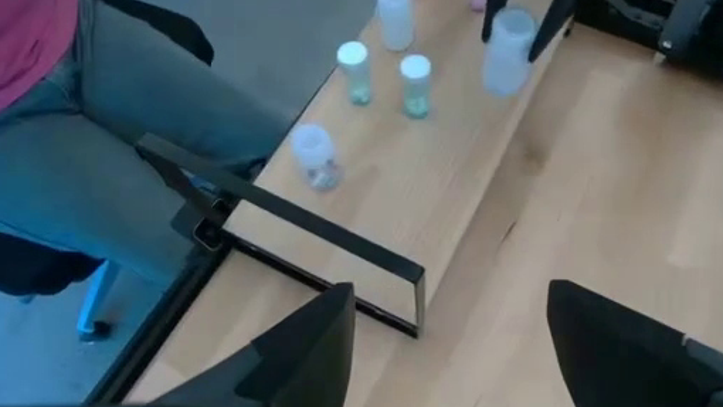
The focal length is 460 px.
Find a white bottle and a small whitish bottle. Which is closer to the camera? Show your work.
White bottle: at (394, 2), depth ~ 43.3 cm
Small whitish bottle: at (309, 139), depth ~ 36.9 cm
Depths: 36.9 < 43.3
Closer to the camera: small whitish bottle
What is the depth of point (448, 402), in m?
0.387
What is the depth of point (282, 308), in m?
0.425
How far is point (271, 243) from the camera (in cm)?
39.8
